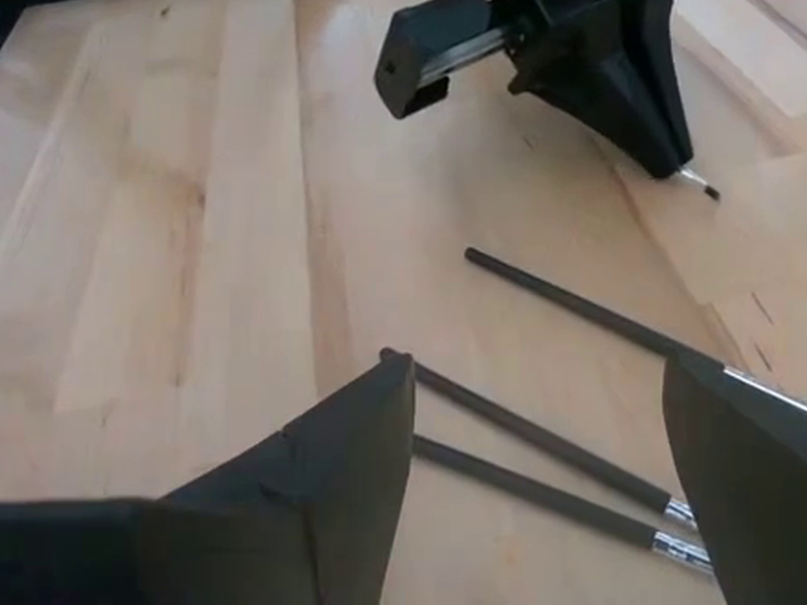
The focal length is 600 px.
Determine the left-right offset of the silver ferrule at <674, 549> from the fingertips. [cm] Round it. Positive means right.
+4
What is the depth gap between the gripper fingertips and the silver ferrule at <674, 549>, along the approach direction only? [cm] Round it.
3
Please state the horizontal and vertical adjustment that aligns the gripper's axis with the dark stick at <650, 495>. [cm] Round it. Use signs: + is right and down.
(+4, +6)
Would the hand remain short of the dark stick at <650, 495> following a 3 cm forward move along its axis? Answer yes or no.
yes
